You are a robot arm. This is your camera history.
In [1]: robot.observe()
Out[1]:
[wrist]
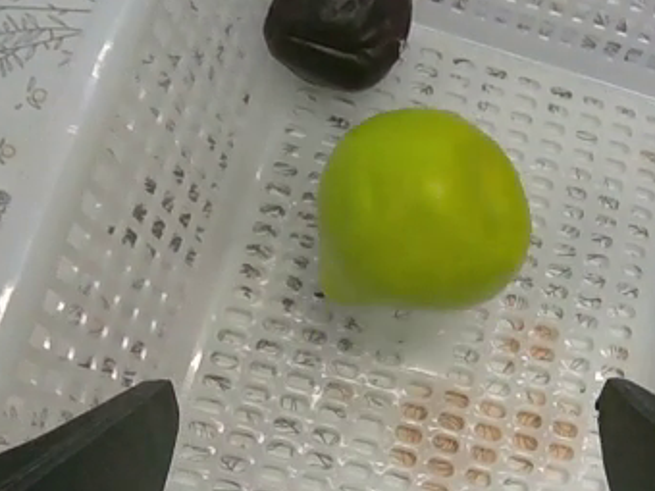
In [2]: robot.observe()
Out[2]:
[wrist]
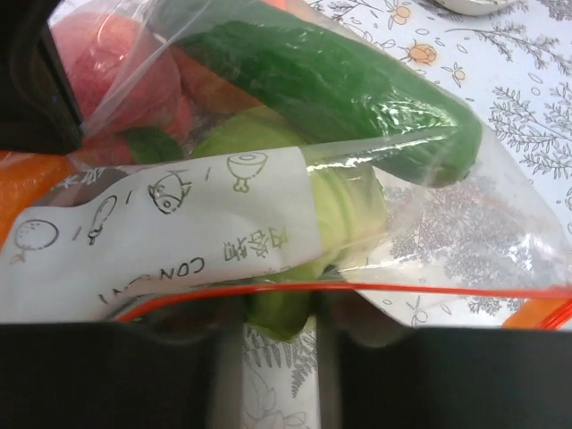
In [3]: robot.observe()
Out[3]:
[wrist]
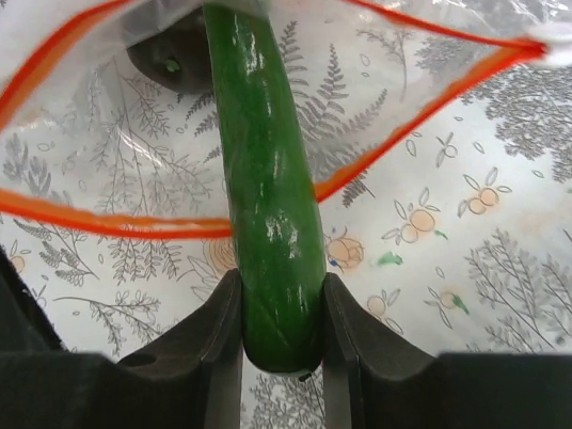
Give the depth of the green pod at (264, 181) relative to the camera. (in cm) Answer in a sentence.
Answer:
It's about 13.5 centimetres away.
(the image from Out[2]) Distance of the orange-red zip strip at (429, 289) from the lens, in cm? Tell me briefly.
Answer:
Roughly 19.6 centimetres from the viewpoint.
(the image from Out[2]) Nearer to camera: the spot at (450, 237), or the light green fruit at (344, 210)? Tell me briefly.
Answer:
Closer: the light green fruit at (344, 210)
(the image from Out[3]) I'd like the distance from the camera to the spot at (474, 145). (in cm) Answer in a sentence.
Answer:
It's about 22.6 centimetres away.
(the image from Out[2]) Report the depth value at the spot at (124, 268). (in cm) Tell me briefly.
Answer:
9.1 centimetres from the camera.
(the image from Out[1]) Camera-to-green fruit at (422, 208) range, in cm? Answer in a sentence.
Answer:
Its depth is about 23.9 centimetres.
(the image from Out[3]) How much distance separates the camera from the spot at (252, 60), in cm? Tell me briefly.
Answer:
Around 14.8 centimetres.
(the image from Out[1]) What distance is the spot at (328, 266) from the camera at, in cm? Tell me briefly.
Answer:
28.0 centimetres from the camera.
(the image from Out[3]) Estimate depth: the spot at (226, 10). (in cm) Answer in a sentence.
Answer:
It's about 16.0 centimetres away.
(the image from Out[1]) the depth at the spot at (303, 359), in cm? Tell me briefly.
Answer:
About 30.8 centimetres from the camera.
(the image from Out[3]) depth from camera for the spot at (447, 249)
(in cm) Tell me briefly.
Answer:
Around 21.6 centimetres.
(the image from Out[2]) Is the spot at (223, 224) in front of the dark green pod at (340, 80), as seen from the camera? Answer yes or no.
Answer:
yes
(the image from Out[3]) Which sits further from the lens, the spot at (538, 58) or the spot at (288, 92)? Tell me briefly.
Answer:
Farther: the spot at (538, 58)
